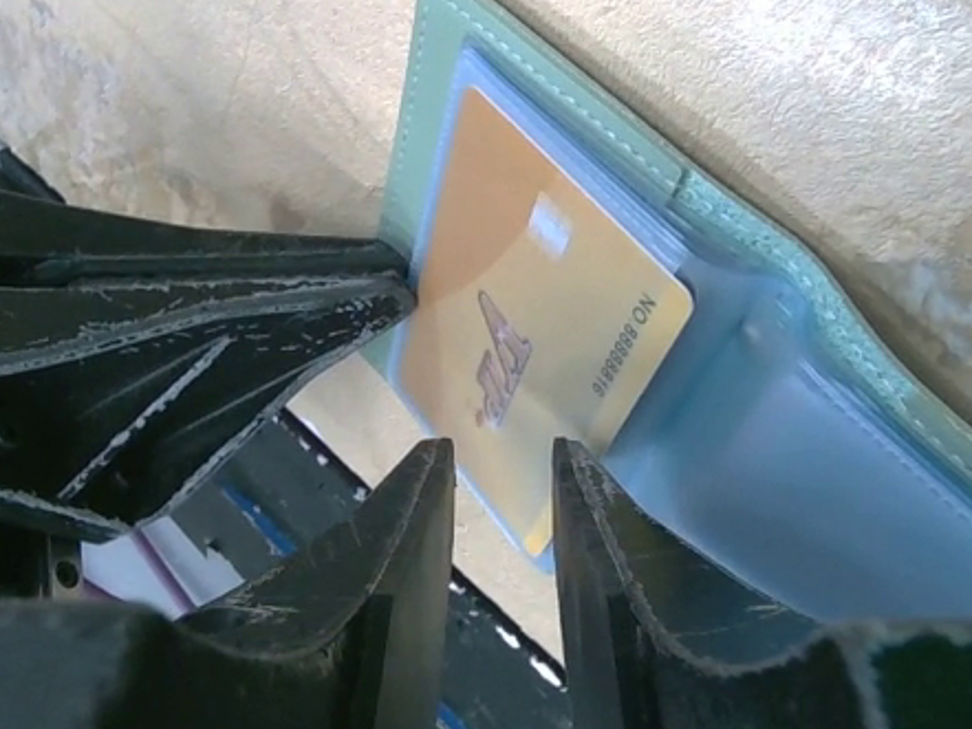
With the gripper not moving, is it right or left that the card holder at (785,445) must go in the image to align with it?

Left

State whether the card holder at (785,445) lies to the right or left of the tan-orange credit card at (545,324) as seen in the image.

Right

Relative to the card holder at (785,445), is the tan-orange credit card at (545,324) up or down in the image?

Up

